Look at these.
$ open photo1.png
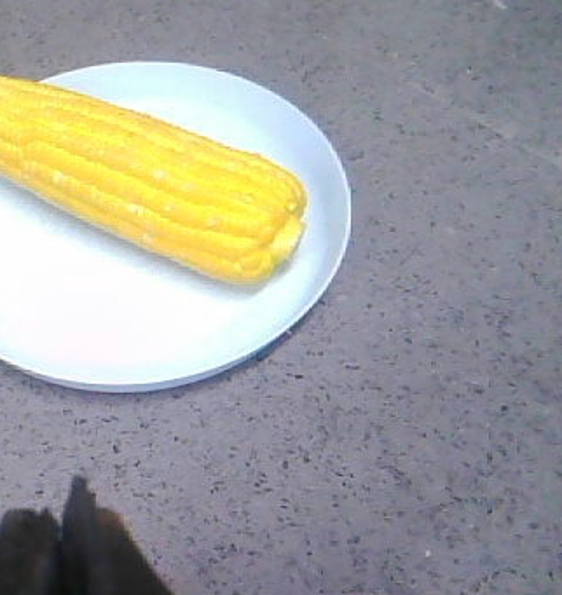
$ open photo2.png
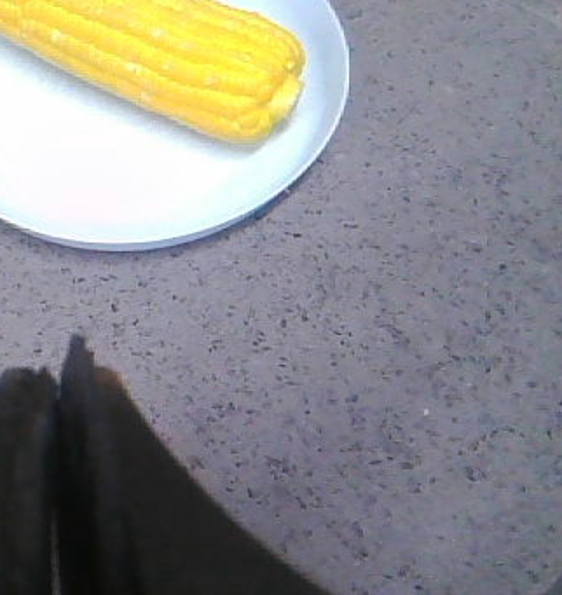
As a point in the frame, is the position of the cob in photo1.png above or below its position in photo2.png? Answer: Below
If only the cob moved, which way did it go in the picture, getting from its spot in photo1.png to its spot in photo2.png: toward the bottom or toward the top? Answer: Toward the top
